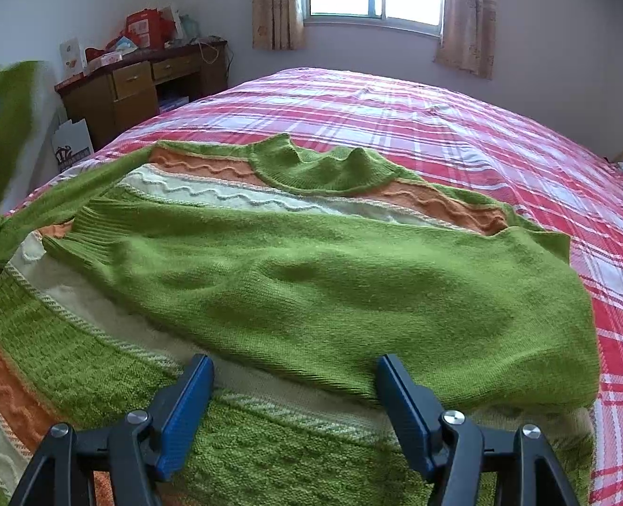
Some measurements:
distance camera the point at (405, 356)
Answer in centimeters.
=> The camera is 11.5 cm from the point at (405, 356).
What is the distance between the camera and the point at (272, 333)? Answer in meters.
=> It's roughly 0.123 m from the lens.
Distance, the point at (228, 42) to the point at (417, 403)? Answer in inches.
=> About 98.0 in apart.
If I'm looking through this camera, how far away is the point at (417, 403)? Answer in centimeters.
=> Close to 7.6 cm.
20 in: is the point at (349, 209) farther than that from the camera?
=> No
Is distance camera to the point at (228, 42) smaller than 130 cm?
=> No
